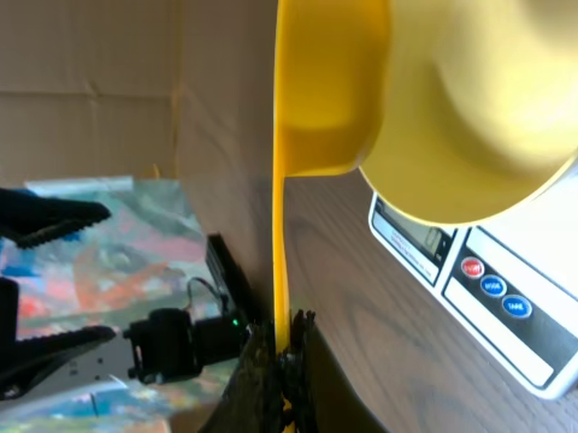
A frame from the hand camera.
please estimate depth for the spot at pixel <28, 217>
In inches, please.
8.5 in.
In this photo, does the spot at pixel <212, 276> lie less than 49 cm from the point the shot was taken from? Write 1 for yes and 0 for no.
0
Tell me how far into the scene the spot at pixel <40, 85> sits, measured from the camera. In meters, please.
0.749 m.
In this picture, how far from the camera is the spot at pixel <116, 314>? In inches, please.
45.2 in.
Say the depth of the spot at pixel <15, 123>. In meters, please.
0.767 m.
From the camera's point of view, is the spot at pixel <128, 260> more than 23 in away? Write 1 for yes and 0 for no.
1
